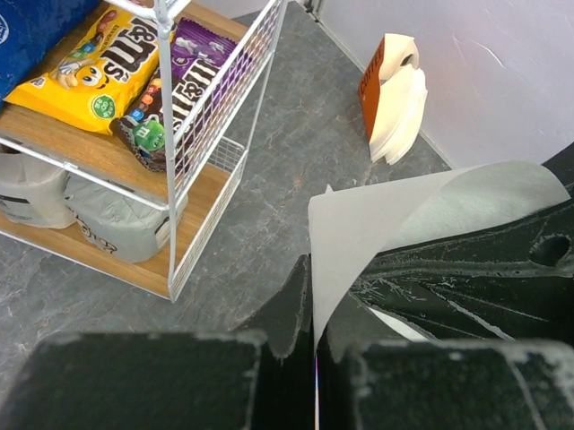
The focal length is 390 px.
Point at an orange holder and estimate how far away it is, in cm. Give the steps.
Location: (393, 94)
Edges: (381, 158), (402, 35)
Span in the image = √((402 − 381)² + (158 − 35)²) = 125 px
Real span ≈ 19.8 cm
Distance = focal length × real span / span in the image = 390 × 19.8 / 125 = 61.8 cm
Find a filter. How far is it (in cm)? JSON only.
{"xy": [364, 223], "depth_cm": 11.0}
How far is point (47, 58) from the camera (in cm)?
28.0
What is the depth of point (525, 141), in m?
0.639
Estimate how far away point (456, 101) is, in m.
0.698
